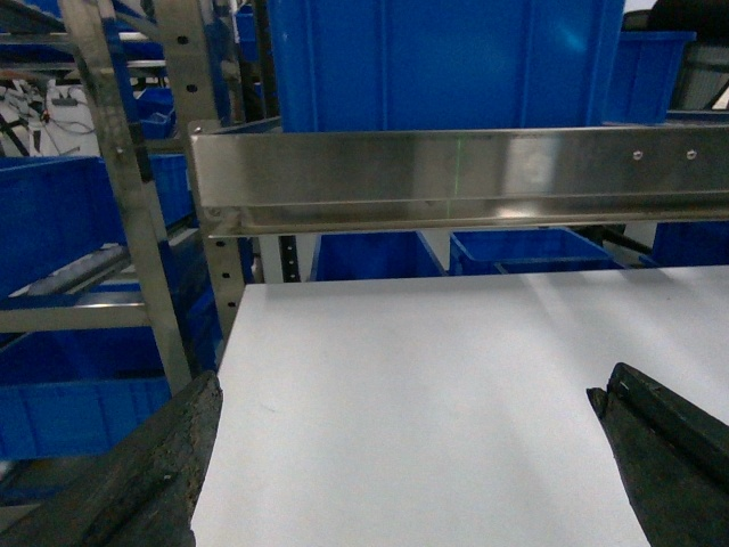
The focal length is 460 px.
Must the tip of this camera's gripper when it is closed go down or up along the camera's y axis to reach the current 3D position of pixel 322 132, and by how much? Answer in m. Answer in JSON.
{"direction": "up", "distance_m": 0.174}

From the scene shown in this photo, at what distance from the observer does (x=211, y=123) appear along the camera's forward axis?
548 mm

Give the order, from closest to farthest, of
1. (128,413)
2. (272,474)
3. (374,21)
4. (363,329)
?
(272,474) < (374,21) < (363,329) < (128,413)

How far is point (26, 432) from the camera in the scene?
2.949 feet

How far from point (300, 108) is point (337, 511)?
0.35 metres

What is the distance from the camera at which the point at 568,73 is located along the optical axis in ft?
1.44

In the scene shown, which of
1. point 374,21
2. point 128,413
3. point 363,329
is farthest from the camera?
point 128,413

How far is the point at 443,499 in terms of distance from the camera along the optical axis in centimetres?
31.1

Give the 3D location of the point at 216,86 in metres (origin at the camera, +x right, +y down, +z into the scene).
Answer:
(-0.188, -0.236, 0.541)

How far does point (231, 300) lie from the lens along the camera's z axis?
0.68 metres

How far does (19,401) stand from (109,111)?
664 millimetres

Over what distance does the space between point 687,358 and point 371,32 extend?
42.1 centimetres

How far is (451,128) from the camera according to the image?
45.9cm

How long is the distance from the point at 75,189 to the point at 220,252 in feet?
1.23

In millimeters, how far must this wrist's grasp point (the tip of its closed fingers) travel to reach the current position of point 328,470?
260

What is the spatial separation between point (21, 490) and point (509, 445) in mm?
989

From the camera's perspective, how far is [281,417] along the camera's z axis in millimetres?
376

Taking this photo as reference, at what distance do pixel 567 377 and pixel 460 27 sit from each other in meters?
0.33

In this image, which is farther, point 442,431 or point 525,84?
point 525,84

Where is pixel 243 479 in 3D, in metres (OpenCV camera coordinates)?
(-0.094, 0.136, 0.325)

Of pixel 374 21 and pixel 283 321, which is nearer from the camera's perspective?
pixel 374 21

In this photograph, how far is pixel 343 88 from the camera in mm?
435

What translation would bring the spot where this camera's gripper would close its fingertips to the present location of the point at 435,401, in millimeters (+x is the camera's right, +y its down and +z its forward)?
(40, 75, 290)

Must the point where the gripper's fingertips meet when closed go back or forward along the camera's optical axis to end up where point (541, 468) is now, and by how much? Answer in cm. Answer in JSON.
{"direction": "forward", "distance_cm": 23.1}

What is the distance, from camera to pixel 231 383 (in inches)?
16.16

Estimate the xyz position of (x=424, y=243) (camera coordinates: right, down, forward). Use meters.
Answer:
(0.141, -0.130, 1.393)
